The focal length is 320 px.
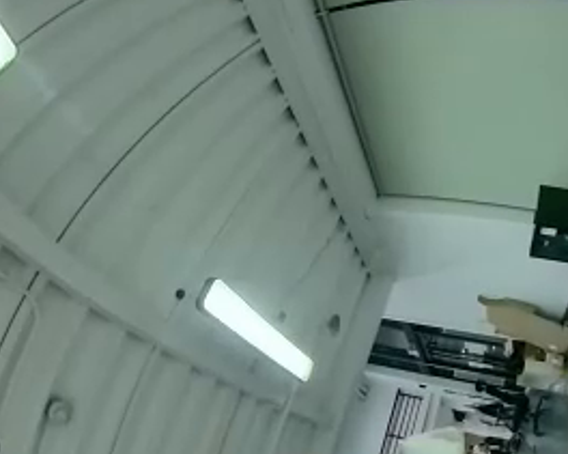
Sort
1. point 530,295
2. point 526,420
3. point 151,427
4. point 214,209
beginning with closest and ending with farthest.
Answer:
point 151,427 < point 214,209 < point 530,295 < point 526,420

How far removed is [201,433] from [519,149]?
336.0 centimetres

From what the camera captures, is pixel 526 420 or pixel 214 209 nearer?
pixel 214 209

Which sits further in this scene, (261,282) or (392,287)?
(392,287)

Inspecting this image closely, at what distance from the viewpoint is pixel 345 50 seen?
272.2 cm

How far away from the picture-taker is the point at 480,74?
218.5cm

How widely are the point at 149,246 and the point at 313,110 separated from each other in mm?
1678

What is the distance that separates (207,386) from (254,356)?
0.486 metres

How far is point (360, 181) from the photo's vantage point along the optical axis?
341.4cm

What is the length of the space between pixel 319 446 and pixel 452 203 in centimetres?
304.2

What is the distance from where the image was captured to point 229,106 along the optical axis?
8.184 ft

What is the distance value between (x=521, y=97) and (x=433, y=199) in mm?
1415

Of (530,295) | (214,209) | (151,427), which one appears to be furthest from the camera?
(530,295)

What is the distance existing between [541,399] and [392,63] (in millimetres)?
5175

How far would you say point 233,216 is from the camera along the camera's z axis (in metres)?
2.562

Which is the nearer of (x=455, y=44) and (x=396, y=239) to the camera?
(x=455, y=44)

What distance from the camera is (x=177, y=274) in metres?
2.186

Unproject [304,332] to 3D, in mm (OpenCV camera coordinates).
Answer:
(161, 1023, 3222)

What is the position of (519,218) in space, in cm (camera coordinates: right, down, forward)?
(213.6, -22.5, 260.5)

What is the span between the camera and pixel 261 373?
2.649 metres

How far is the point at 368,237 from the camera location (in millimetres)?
3839

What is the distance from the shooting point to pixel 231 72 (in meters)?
2.482

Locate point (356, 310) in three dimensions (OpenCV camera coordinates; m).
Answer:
(0.884, 1.058, 4.121)
